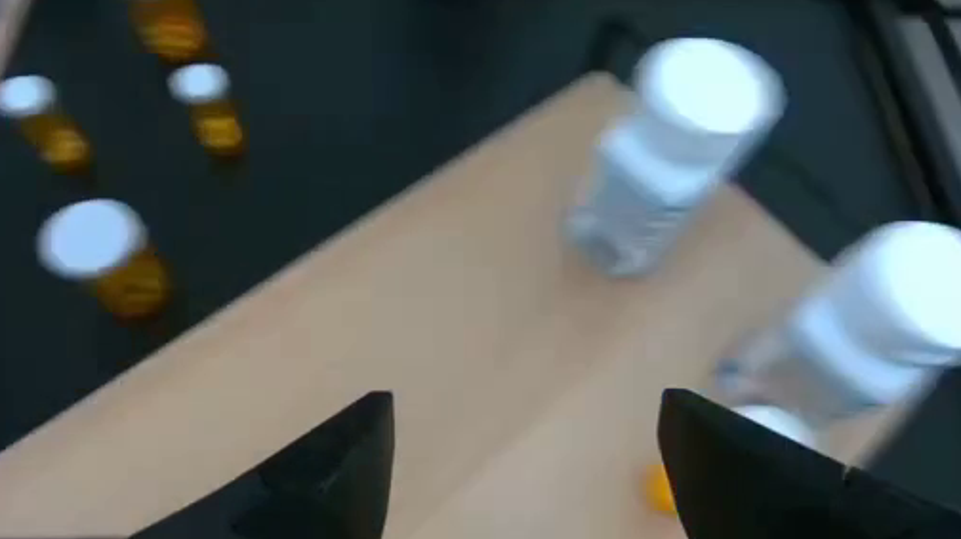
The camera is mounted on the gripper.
Operator: Which is nearer the right edge of the frame, the white-capped bottle at column 681, row 141 or the small orange bottle at column 25, row 94?
Robot: the white-capped bottle
Operator: Which side of the small round white bottle cap at column 92, row 235 is its near side to the gripper, left or right, as the camera sees it?
Robot: right
Operator: For an observer way out past the white-capped bottle at column 681, row 141 and the small round white bottle cap at column 92, row 235, facing the camera, which would be the foreground object, the white-capped bottle at column 681, row 141 or the small round white bottle cap at column 92, row 235?
Robot: the small round white bottle cap
Operator: After mirroring the image left-to-right, on which side of the gripper, left or right, would the white-capped bottle at column 681, row 141 sit?
Robot: left
Operator: If the white-capped bottle at column 681, row 141 and the small orange bottle at column 25, row 94 were slid sideways until both sat on one line of sight from the camera, which would be hidden behind the other, the white-capped bottle at column 681, row 141 or the small orange bottle at column 25, row 94?
Robot: the small orange bottle
